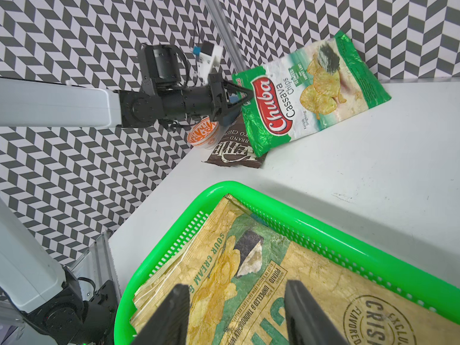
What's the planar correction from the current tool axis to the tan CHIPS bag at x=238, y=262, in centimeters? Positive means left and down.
-1.8, 11.3
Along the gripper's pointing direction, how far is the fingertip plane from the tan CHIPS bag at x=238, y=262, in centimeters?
11.2
